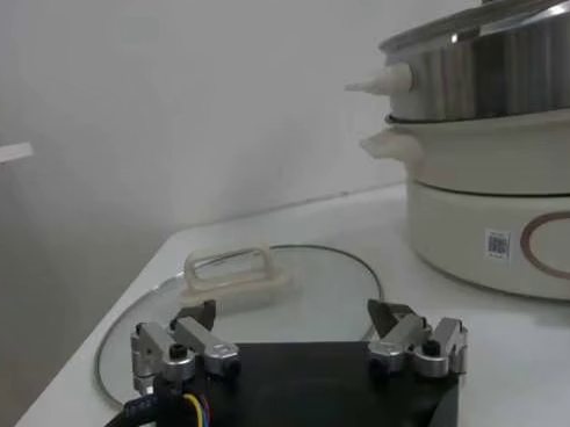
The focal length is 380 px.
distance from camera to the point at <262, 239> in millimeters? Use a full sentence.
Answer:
The point at <262, 239> appears at a camera distance of 571 mm.
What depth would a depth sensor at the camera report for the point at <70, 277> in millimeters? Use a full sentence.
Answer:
In camera coordinates, the point at <70, 277> has a depth of 744 mm.
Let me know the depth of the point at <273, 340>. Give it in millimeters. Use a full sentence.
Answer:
The range from the camera to the point at <273, 340> is 321 mm.
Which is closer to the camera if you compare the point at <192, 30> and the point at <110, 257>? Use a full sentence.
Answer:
Between the point at <192, 30> and the point at <110, 257>, the one more in the foreground is the point at <192, 30>.
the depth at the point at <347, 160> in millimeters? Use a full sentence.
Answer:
Measured from the camera, the point at <347, 160> is 683 mm away.
